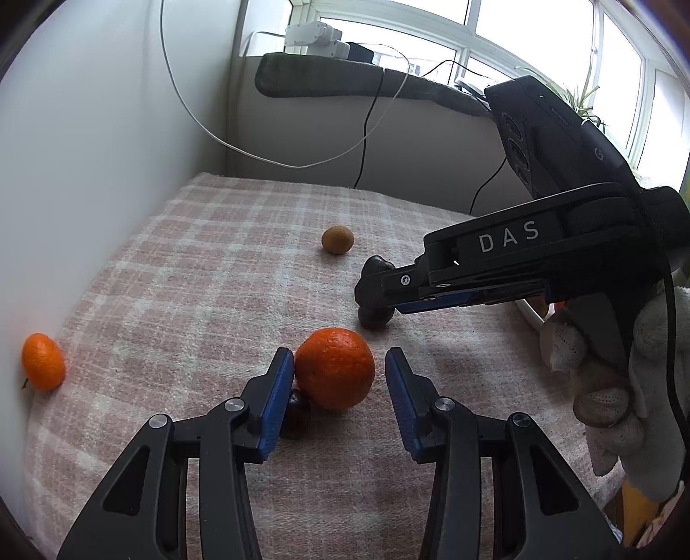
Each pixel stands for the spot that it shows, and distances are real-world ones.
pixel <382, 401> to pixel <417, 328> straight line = 67 millimeters
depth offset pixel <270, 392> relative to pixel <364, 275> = -115 millimeters
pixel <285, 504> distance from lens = 86 millimeters
